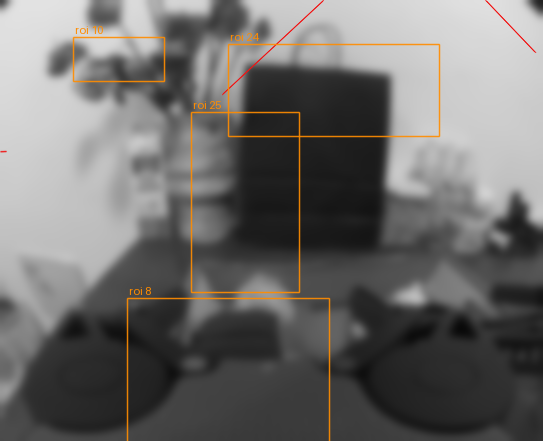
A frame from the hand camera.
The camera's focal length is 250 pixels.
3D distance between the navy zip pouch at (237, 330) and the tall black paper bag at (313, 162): 310mm
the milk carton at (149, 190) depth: 446mm
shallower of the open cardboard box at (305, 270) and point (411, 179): the open cardboard box at (305, 270)
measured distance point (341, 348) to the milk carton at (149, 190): 420mm
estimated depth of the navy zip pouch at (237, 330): 178mm
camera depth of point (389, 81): 336mm
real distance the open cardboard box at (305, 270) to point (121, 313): 226mm
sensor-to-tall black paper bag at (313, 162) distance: 408mm
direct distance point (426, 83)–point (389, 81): 202mm
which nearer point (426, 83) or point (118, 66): point (118, 66)
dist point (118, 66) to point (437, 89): 664mm
